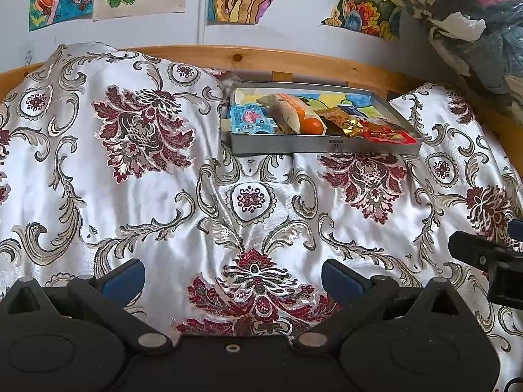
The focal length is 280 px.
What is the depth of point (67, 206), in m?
0.272
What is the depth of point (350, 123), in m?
0.406
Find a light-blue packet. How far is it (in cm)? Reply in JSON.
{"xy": [249, 120], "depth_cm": 41.7}
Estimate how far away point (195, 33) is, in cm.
58.5
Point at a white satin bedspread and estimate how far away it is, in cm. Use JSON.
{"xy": [102, 162], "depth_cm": 31.7}
